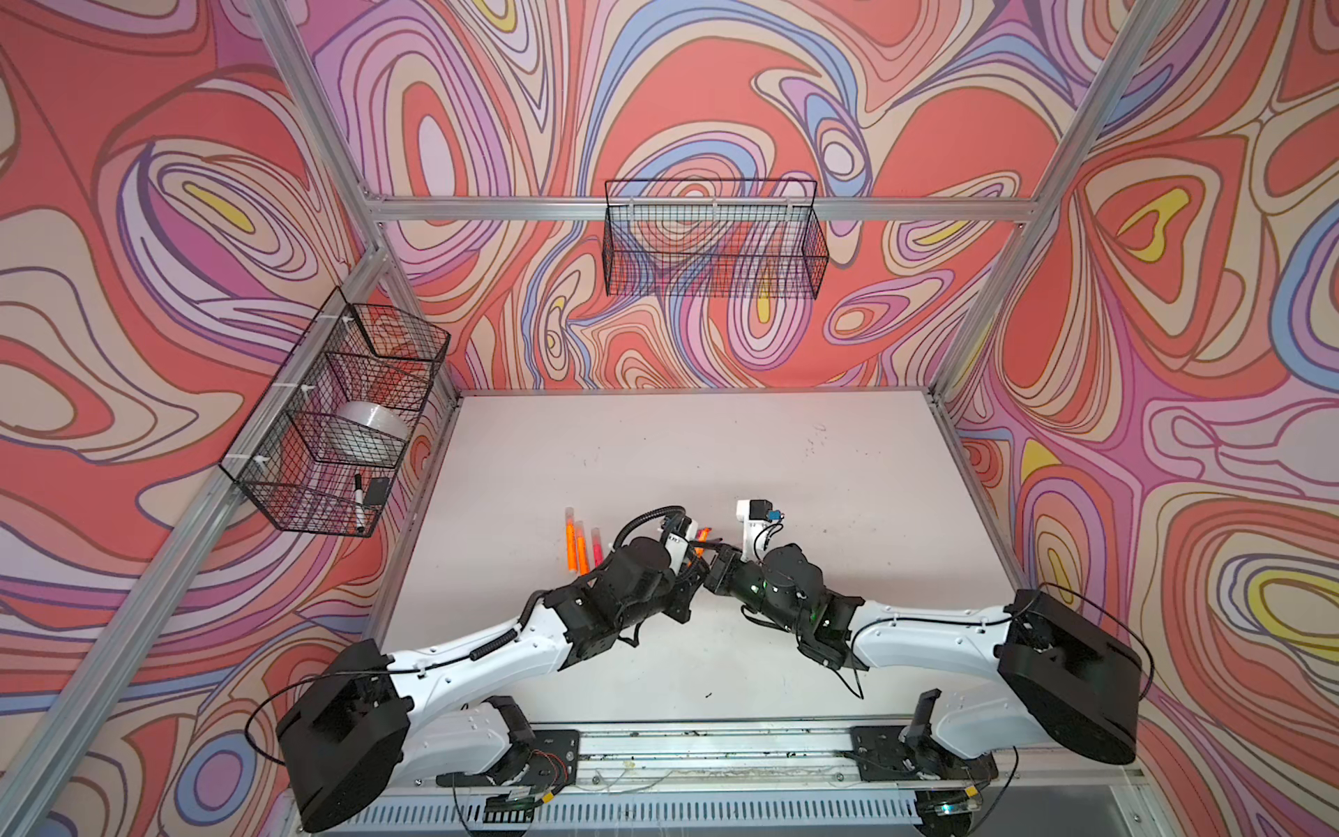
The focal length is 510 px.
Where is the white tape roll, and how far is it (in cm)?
(374, 421), 74.5 cm
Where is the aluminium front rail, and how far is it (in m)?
(756, 755), 0.759 m
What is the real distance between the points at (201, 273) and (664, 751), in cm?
87.0
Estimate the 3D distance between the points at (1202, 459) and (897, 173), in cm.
62.4
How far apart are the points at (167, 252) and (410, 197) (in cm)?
42.1
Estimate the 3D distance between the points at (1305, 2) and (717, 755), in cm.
114.2
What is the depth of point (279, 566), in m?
0.73
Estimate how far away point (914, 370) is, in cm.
126.7
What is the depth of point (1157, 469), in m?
0.71
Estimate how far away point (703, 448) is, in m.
1.13
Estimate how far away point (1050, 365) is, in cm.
91.8
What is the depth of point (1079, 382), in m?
0.85
